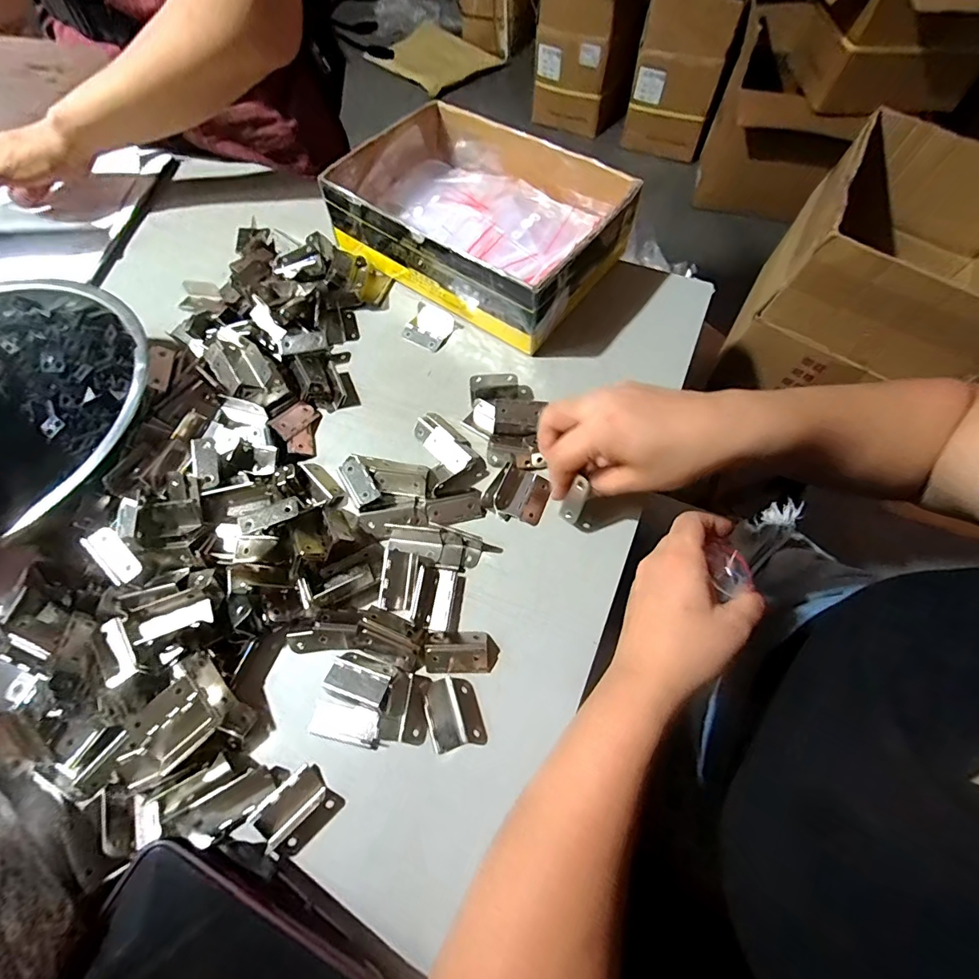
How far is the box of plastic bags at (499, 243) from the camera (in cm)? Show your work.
Edge pixels: (357, 146), (601, 278)
Real size: about 27.1 cm
Size in the image = sqrt((601 - 357)^2 + (278 - 146)^2) = 277 px
Focal length: about 480 px
Distance from the camera = focal length * real size / size in the image = 480 * 27.1 / 277 = 47.0 cm
